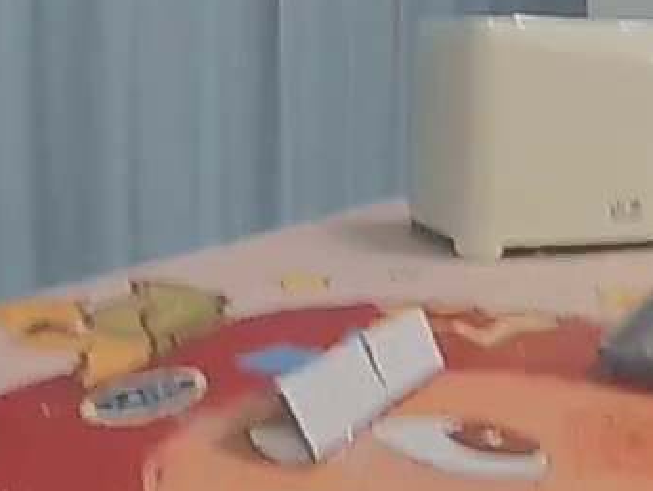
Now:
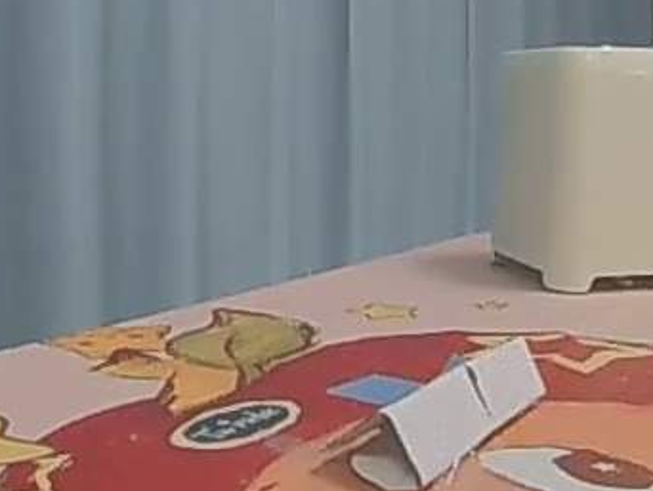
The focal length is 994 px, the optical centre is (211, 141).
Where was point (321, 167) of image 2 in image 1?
[251, 128]
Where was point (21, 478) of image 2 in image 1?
out of view
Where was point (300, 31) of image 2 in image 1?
out of view
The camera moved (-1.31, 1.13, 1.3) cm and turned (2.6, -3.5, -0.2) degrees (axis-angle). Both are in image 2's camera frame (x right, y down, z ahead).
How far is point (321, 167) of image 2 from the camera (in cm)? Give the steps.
In image 1: (251, 128)
Lens distortion: small
Without the rotation = (251, 128) rotated by (-2.6, 3.5, 0.2) degrees = (312, 173)
Disparity in x = 312 - 321 = -9 px, too small to triangulate
Estimated depth ≈ 151.4 cm
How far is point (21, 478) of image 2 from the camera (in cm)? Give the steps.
In image 1: out of view, so can't triangulate
Estimated depth ≈ 32.4 cm
